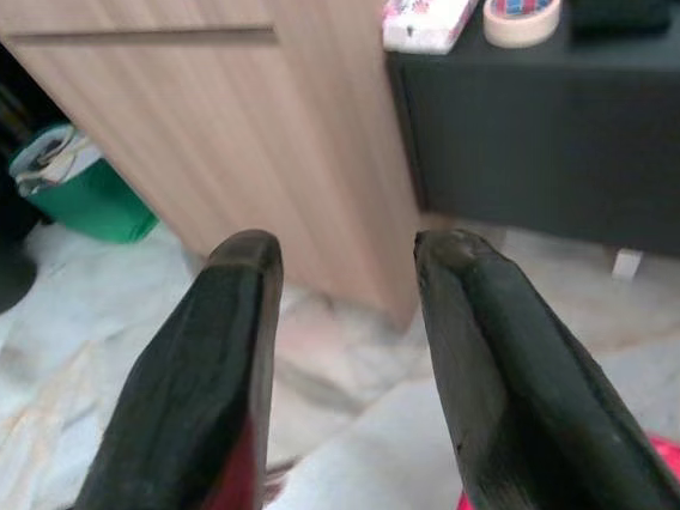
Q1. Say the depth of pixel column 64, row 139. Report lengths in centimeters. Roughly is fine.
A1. 145 cm

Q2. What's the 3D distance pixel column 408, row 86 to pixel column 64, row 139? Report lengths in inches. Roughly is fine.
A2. 48 in

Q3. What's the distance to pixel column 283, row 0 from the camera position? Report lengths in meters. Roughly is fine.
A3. 0.48 m

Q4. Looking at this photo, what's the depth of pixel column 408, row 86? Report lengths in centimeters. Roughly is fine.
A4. 69 cm

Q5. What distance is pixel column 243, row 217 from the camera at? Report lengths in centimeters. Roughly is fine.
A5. 91 cm

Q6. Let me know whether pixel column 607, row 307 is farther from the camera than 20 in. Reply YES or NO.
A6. YES

